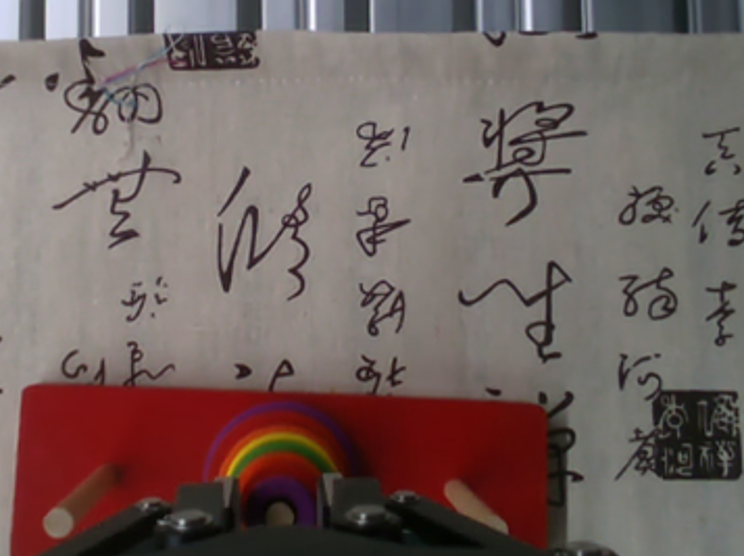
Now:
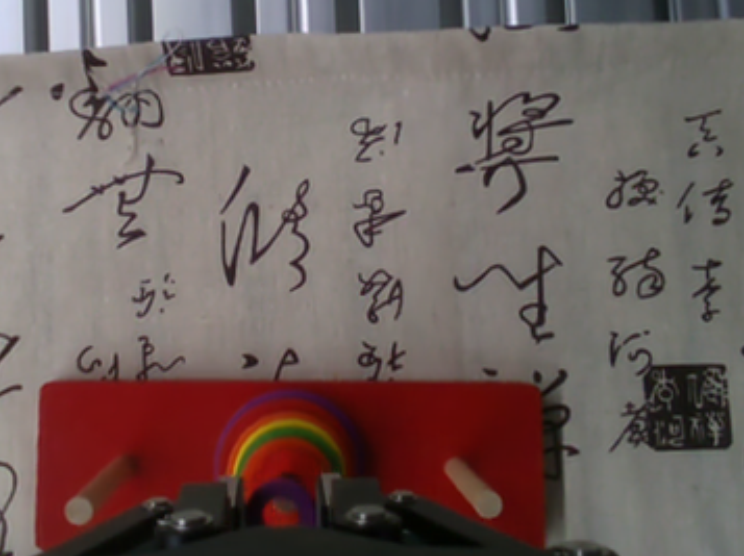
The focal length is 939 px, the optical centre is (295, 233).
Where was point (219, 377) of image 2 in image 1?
[211, 387]
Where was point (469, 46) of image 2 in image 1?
[484, 51]
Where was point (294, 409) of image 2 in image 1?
[289, 422]
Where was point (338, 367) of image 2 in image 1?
[335, 381]
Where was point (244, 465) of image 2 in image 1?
[236, 477]
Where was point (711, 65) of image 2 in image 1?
[732, 80]
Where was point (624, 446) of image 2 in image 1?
[630, 474]
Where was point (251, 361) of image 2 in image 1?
[244, 371]
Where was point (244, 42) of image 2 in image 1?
[250, 38]
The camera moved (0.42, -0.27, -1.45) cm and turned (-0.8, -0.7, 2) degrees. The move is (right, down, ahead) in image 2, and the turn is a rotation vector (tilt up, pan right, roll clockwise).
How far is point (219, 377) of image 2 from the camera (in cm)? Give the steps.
In image 1: (211, 387)
Lens distortion: small
Without the rotation = (211, 387) rotated by (0.8, 0.7, -2) degrees = (228, 376)
Shift in x = 228 − 219 = 9 px, too small to triangulate
Depth ≈ 34.5 cm
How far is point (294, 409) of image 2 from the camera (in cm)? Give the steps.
In image 1: (289, 422)
Lens distortion: small
Without the rotation = (289, 422) rotated by (0.8, 0.7, -2) degrees = (307, 408)
Shift in x = 307 − 294 = 13 px
Pixels from centre = 307 − 295 = 12 px
Depth = (focal length × move right − pixels from centre × move ahead) ÷ shift = (939 × 0.42 − 12 × (-1.45)) ÷ 13 = (394.38 − (-17.4)) ÷ 13 = 411.78 ÷ 13 = 31.7 cm
